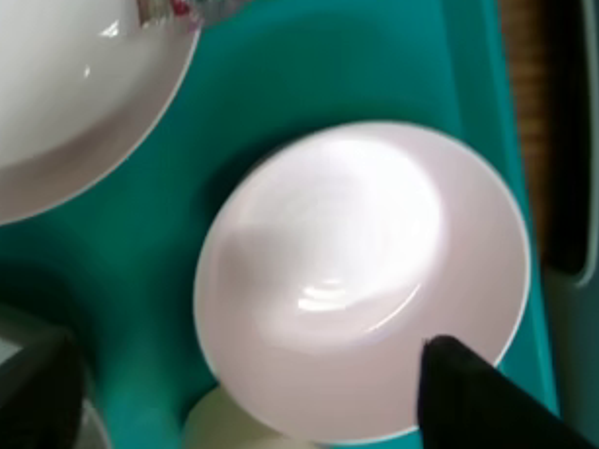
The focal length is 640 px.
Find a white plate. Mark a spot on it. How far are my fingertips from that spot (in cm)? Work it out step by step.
Where the fingertips would meet: at (247, 361), depth ≈ 9.5 cm
White plate: at (365, 252), depth ≈ 26.4 cm
Forward = object depth − fingertip depth = 26.4 − 9.5 = 16.9 cm
Right of the fingertips ≈ 4.8 cm
Down from the fingertips ≈ 1.5 cm
Distance = √(forward² + right² + down²) = √(16.9² + 4.8² + 1.5²) = 17.6 cm
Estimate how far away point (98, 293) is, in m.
0.256
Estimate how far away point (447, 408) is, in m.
0.084
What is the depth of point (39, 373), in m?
0.079
